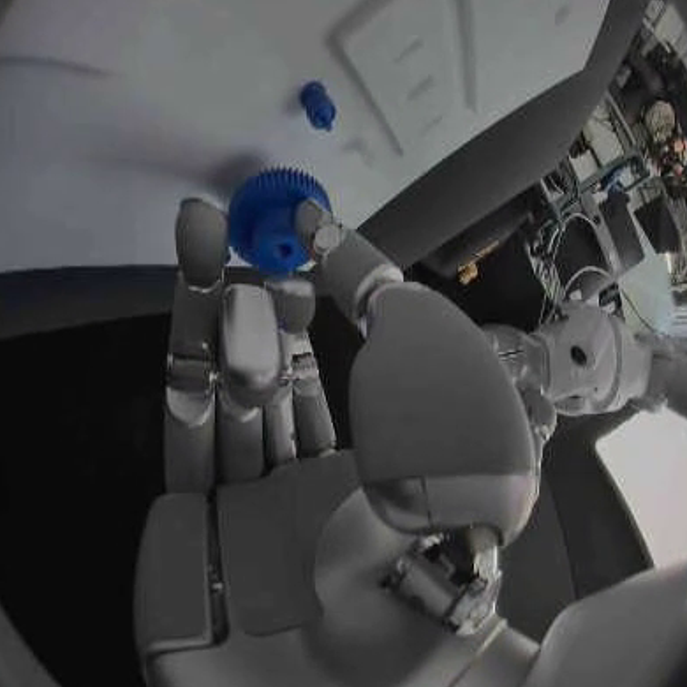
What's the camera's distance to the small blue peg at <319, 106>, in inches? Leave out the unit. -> 3.3
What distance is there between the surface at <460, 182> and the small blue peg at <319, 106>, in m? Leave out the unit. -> 0.264
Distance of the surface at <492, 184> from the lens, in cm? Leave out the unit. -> 31.8
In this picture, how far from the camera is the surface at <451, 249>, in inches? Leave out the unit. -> 45.1
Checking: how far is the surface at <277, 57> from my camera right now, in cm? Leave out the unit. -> 6.5
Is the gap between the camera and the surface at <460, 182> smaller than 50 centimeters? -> yes
